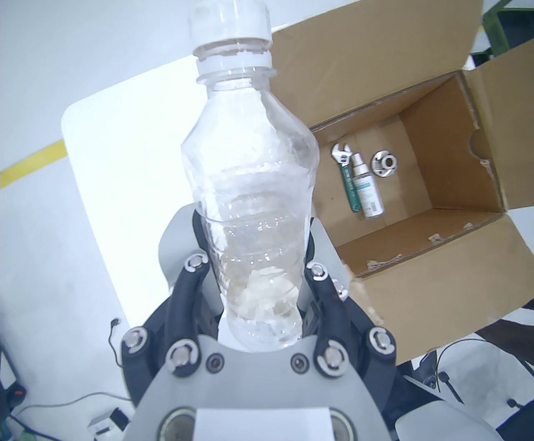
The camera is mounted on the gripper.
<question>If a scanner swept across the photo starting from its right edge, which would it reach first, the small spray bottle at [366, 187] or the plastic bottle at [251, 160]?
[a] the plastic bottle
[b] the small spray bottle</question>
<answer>b</answer>
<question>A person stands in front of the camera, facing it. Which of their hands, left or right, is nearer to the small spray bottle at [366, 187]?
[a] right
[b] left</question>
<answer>b</answer>
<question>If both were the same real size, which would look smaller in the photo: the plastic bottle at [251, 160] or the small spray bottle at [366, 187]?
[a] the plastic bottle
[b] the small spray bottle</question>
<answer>b</answer>
